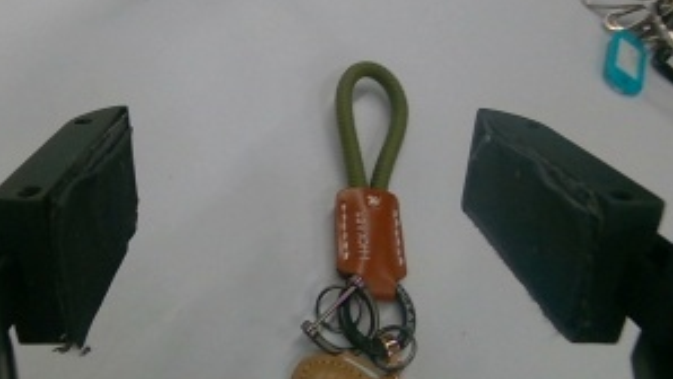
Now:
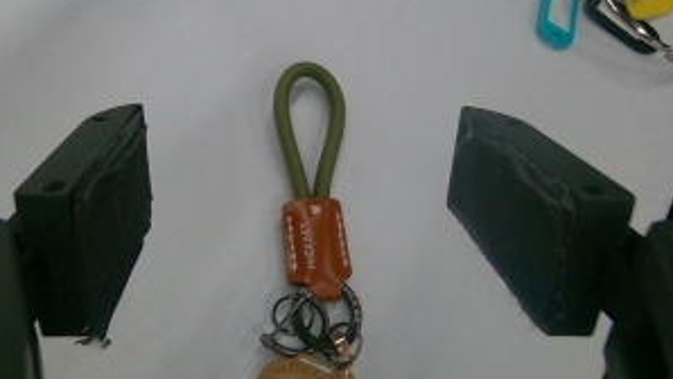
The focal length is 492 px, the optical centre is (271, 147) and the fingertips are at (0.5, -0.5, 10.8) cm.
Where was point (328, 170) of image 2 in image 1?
[388, 164]
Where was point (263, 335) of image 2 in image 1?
[304, 322]
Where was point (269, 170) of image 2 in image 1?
[325, 160]
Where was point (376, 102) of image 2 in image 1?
[436, 113]
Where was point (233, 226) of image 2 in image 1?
[281, 210]
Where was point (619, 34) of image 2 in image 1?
out of view
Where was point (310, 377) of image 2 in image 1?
out of view
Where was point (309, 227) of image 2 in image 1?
[365, 217]
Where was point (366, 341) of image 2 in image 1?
[420, 349]
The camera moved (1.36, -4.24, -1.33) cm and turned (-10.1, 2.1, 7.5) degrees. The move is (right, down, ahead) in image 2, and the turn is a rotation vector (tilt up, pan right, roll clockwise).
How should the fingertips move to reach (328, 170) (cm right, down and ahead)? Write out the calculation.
Match in image 1: (388, 164)
Lens distortion: small
Without the rotation = (388, 164) rotated by (10.1, -2.1, -7.5) degrees = (366, 63)
Parallax in y = 63 - 170 = -107 px
Pixels from centre = 63 - 147 = -84 px
Depth = (focal length · move down - pixels from centre · move ahead) / parallax = (492 · (-4.24) - (-84) · (-1.33)) / (-107) = (-2086.08 - 111.72) / (-107) = -2197.8 / (-107) = 20.5 cm
Right of the camera = (x - centre x) · depth / focal length = (328 - 271) · 20.5 / 492 = 2.4 cm
Down from the camera = (y - centre y) · depth / focal length = (170 - 147) · 20.5 / 492 = 1.0 cm
Offset = (right, down, depth) - fingertips = (2.4, 1.0, 20.5) - (0.5, -0.5, 10.8) = (1.9, 1.5, 9.7) cm
Would the fingertips close on that exact spot? no
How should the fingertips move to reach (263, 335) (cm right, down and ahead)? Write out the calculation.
Match in image 1: (304, 322)
Lens distortion: small
Without the rotation = (304, 322) rotated by (10.1, -2.1, -7.5) degrees = (301, 225)
Parallax in y = 225 - 335 = -110 px
Pixels from centre = 225 - 147 = 78 px
Depth = (focal length · move down - pixels from centre · move ahead) / parallax = (492 · (-4.24) - 78 · (-1.33)) / (-110) = (-2086.08 - (-103.74)) / (-110) = -1982.34 / (-110) = 18.0 cm
Right of the camera = (x - centre x) · depth / focal length = (263 - 271) · 18.0 / 492 = -0.3 cm
Down from the camera = (y - centre y) · depth / focal length = (335 - 147) · 18.0 / 492 = 6.9 cm
Offset = (right, down, depth) - fingertips = (-0.3, 6.9, 18.0) - (0.5, -0.5, 10.8) = (-0.8, 7.4, 7.2) cm
Would the fingertips close on that exact spot? no
